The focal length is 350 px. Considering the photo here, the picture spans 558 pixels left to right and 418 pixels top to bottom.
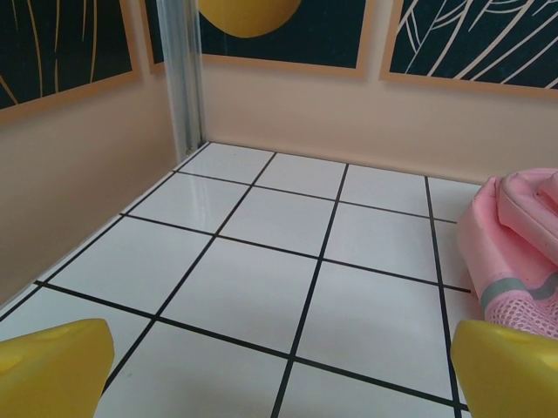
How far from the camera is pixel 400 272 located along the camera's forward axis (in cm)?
29.0

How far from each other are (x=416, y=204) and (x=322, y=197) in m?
0.105

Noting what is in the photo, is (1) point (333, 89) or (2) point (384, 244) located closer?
(2) point (384, 244)

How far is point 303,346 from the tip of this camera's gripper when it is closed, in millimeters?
146

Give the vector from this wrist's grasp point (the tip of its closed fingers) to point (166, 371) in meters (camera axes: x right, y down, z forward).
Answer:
(-0.069, 0.064, 0.116)

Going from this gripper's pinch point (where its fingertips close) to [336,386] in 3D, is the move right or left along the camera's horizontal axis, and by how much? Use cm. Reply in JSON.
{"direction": "right", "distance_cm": 3.4}

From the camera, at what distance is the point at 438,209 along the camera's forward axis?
0.375 metres

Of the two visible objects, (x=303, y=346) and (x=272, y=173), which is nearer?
(x=303, y=346)

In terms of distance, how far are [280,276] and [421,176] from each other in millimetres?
259

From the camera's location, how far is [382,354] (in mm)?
224

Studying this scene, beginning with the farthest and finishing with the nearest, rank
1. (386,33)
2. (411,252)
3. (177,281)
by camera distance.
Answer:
(386,33) > (411,252) > (177,281)

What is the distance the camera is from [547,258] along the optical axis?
0.210 meters

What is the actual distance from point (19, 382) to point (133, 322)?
0.614ft

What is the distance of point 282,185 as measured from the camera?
0.407 meters

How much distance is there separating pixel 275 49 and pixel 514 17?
0.270 m

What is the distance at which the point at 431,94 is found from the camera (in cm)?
42.6

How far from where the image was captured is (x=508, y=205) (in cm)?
24.7

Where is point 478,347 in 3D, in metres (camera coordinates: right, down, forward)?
(0.049, 0.033, 0.083)

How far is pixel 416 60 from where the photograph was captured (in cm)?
41.3

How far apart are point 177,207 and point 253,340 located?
7.10 inches

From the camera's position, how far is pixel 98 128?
0.366 metres

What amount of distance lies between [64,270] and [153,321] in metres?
0.098

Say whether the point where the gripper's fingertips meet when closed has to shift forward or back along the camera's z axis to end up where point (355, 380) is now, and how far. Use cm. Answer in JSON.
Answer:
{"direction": "forward", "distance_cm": 11.6}

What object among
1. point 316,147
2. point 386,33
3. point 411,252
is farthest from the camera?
point 316,147

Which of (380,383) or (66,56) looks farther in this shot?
(66,56)

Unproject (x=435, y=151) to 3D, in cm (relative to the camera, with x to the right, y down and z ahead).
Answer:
(21.1, -7.9, 45.9)

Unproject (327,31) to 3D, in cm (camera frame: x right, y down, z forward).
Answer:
(6.2, -22.2, 42.4)
